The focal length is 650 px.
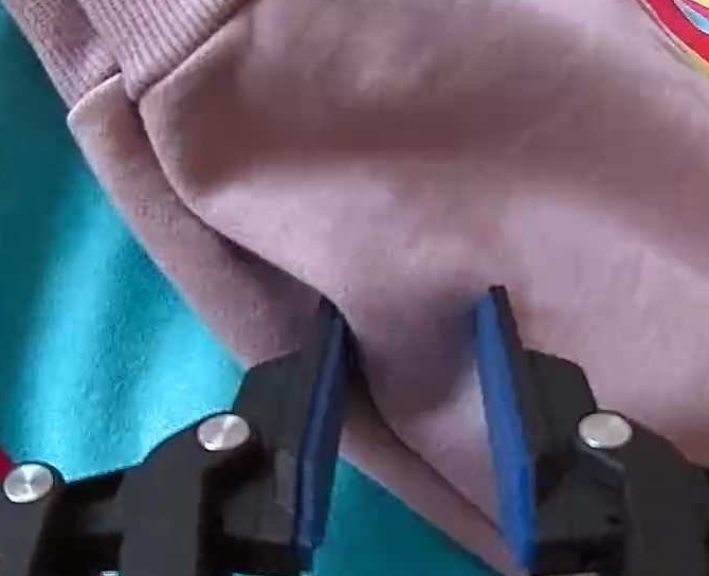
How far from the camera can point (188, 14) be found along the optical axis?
0.11 m

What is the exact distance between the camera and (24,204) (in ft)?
0.40

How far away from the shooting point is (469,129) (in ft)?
0.42

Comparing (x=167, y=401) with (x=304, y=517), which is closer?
(x=304, y=517)

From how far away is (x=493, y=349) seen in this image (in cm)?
10.2

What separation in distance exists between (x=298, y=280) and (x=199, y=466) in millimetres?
53

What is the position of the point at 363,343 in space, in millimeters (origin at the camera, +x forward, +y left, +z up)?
(115, -1, -10)

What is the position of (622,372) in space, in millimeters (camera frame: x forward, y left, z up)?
(128, -55, -19)

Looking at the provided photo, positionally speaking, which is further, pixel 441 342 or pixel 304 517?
pixel 441 342

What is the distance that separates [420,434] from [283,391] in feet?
0.12

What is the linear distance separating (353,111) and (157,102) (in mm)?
38

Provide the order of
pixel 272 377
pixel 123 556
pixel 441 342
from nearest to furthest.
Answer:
1. pixel 123 556
2. pixel 272 377
3. pixel 441 342

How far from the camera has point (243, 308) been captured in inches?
4.80

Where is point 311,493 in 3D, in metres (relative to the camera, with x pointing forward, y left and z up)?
(0.079, 0.006, -0.026)

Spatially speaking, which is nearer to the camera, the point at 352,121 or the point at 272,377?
the point at 272,377

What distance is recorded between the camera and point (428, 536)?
126 millimetres

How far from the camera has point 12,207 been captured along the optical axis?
0.397 ft

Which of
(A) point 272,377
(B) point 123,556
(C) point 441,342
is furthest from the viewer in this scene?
(C) point 441,342

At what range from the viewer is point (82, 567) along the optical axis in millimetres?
74

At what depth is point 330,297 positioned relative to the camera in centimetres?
11.3

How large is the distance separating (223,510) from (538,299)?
3.05 inches

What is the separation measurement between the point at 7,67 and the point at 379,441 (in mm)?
107

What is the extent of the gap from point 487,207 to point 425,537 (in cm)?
6.8
